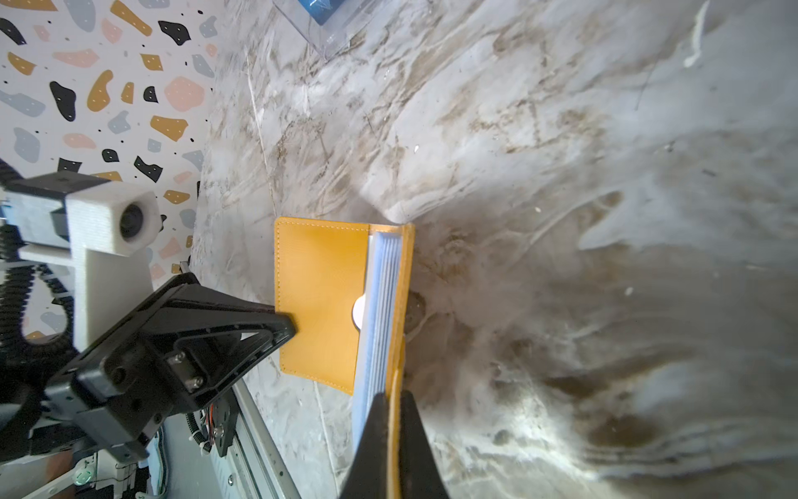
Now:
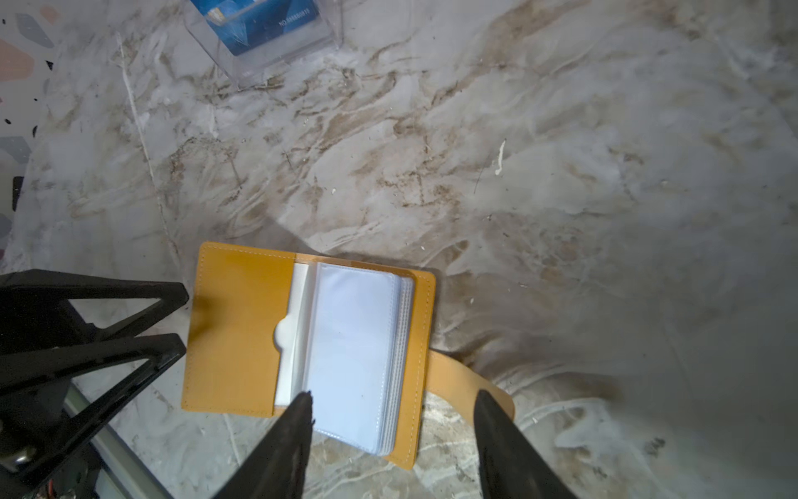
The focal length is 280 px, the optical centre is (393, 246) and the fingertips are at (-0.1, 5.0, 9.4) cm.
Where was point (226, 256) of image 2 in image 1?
[301, 231]
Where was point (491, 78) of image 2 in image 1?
out of view
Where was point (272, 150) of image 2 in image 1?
[354, 116]
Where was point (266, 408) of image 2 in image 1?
[347, 384]
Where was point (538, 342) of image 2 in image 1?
[793, 380]
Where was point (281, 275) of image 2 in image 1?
[356, 250]
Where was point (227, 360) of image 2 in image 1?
[308, 338]
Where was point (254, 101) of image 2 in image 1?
[338, 68]
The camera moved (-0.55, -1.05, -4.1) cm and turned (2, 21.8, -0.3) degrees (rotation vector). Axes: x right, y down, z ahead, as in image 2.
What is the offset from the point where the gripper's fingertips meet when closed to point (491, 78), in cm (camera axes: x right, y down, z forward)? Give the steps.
Same point in image 1: out of view, so can't triangulate
Estimated depth ≈ 16.3 cm
Right of the camera ≈ 5.8 cm
Down from the camera ≈ -9.1 cm
Offset = (right, down, depth) - fingertips = (5.8, -9.1, 16.3) - (-0.1, 5.0, 9.4) = (5.9, -14.1, 6.9) cm
Between the fingers? no
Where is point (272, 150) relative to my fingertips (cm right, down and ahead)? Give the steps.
Same point in image 1: (354, 116)
Lens distortion: small
With the camera's turn undone = (354, 116) rotated by (-2, -21.8, 0.3) degrees = (236, 110)
Disparity in y = 110 - 150 = -40 px
Pixels from centre = 110 - 246 = -136 px
Depth = (focal length × move down - pixels from centre × move ahead) / disparity = (280 × (-1.05) - (-136) × (-4.1)) / (-40) = (-294 - 557.6) / (-40) = -851.6 / (-40) = 21.3 cm
Right of the camera ≈ -9.2 cm
Down from the camera ≈ -6.8 cm
Offset = (right, down, depth) - fingertips = (-9.2, -6.8, 21.3) - (-0.1, 5.0, 9.4) = (-9.1, -11.8, 11.9) cm
Between the fingers? no
